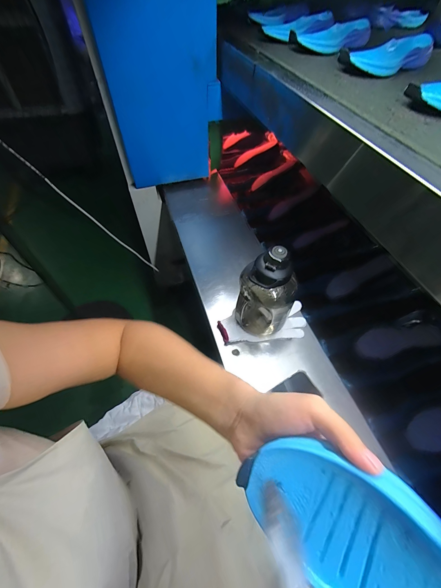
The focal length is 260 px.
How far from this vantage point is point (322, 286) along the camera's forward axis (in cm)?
76.4

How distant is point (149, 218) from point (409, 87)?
79.4 centimetres

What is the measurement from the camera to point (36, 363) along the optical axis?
0.22 metres

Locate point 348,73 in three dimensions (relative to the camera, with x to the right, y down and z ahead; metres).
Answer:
(0.261, -0.451, 0.527)

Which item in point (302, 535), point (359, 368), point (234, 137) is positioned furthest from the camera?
point (234, 137)

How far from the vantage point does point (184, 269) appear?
1.21 metres

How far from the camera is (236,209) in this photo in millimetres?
960

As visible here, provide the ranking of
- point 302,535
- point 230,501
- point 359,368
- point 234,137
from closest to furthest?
point 302,535
point 230,501
point 359,368
point 234,137

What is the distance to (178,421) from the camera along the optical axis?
507 mm

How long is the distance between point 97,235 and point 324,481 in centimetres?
133.1

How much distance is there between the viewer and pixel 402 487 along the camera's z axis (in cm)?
17.1

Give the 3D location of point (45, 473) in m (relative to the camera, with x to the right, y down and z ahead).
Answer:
(-0.126, 0.129, 0.188)

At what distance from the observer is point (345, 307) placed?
733 millimetres

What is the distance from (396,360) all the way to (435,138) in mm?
453

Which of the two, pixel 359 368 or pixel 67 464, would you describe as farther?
pixel 359 368

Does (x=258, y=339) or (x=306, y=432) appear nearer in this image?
(x=306, y=432)

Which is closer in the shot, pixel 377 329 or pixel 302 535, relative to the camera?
pixel 302 535

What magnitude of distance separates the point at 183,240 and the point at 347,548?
74.4cm

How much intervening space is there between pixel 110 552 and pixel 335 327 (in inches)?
26.10

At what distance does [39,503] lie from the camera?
0.575 ft

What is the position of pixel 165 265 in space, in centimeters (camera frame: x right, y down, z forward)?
(-25.2, -13.2, 119.0)

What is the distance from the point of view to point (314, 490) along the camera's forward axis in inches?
7.38

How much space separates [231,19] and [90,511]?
1016mm
